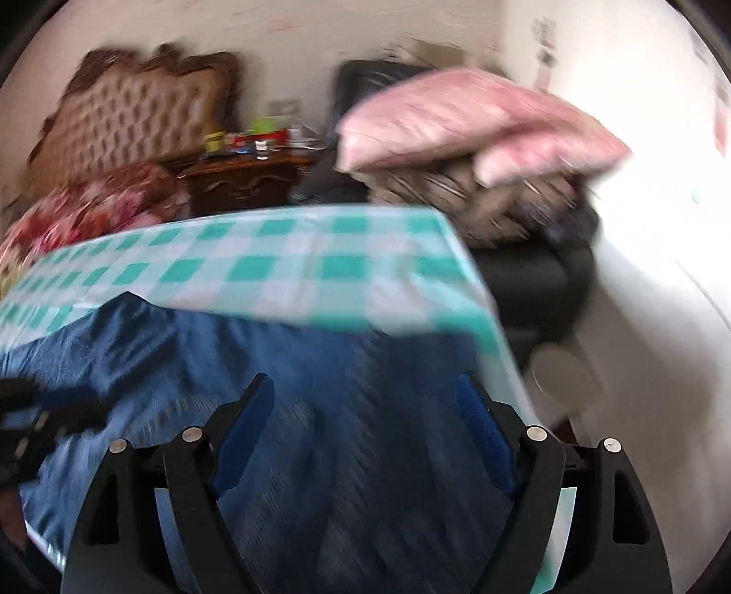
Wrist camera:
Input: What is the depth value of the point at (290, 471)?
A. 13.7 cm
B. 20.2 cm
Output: A
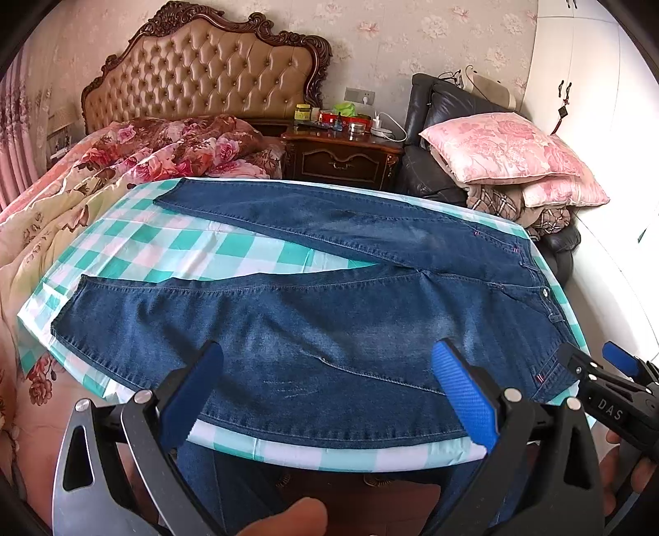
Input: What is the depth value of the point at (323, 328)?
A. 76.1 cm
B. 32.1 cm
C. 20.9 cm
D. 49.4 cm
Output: B
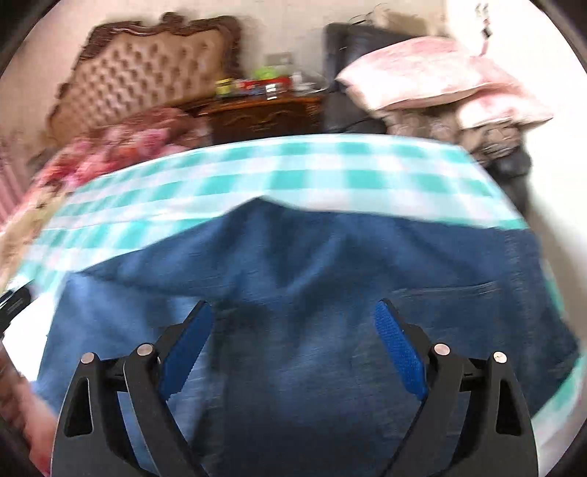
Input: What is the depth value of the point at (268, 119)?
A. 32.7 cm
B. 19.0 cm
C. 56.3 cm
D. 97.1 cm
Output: D
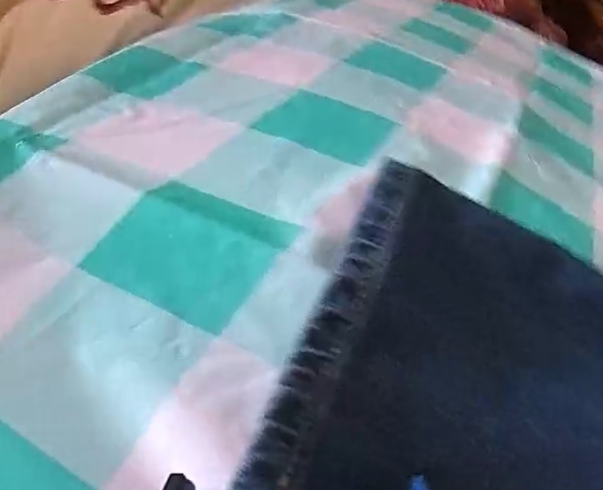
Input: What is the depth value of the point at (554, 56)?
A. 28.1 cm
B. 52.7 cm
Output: B
